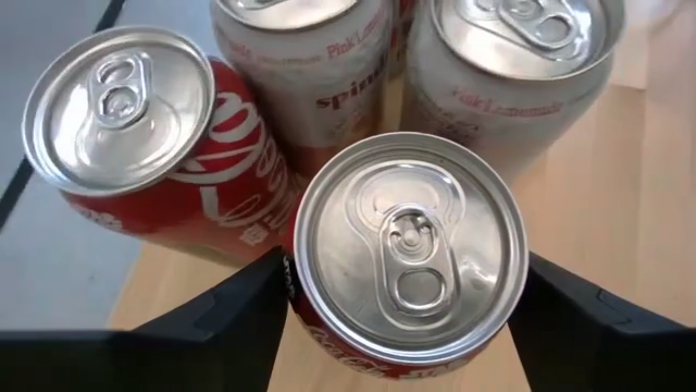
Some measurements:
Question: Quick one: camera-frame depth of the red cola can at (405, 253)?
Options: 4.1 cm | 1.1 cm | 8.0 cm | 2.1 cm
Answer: 8.0 cm

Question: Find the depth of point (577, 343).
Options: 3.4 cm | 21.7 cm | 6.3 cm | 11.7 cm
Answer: 6.3 cm

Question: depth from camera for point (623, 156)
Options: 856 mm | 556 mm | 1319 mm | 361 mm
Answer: 361 mm

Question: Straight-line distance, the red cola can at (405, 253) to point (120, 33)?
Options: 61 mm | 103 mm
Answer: 103 mm

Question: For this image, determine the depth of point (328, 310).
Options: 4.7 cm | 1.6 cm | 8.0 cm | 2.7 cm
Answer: 8.0 cm

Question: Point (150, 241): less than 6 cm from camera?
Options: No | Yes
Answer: No

